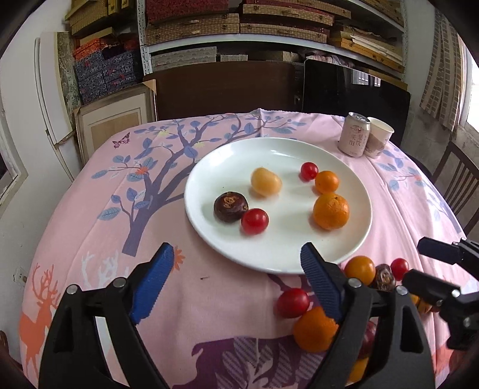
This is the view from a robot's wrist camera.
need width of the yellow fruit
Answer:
43 millimetres
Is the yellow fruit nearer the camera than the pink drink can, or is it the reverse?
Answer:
The yellow fruit
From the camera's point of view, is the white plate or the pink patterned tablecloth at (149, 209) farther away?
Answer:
The white plate
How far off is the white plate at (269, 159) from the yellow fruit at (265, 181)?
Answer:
94 millimetres
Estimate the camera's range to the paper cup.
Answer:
304 millimetres
